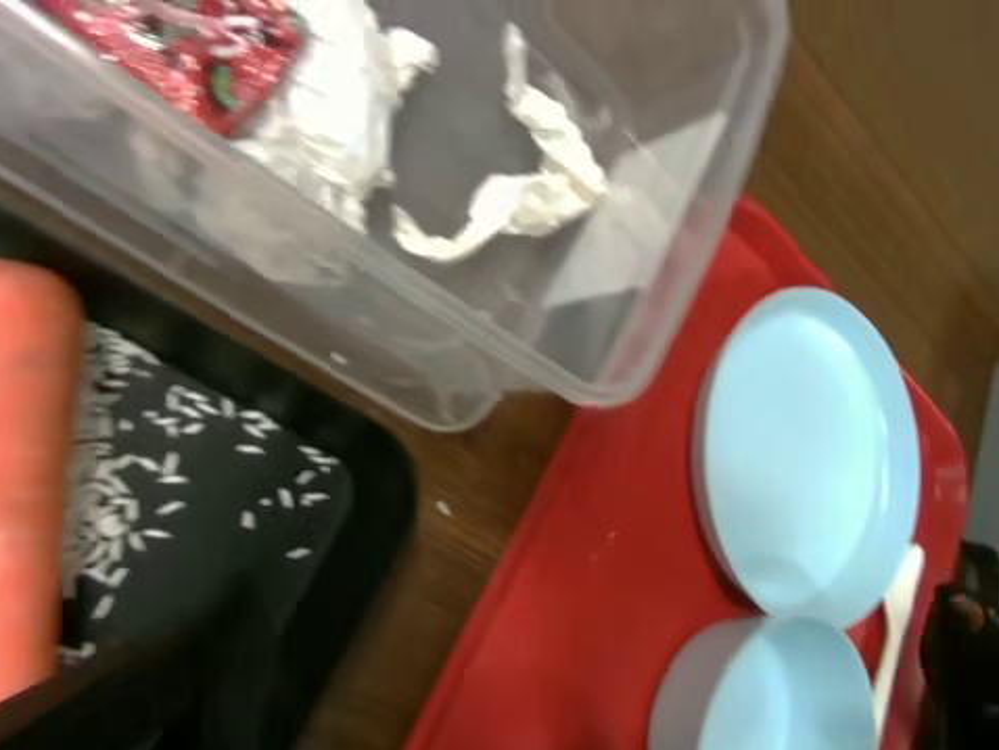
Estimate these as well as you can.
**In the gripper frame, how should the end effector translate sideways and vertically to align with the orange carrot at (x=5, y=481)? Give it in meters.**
left by 0.147 m, down by 0.024 m

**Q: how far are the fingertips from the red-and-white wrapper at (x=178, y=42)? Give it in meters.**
0.220 m

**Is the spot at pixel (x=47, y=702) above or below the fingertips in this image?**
below

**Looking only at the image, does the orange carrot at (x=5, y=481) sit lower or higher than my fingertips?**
higher

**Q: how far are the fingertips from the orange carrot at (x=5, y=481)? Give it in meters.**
0.163 m

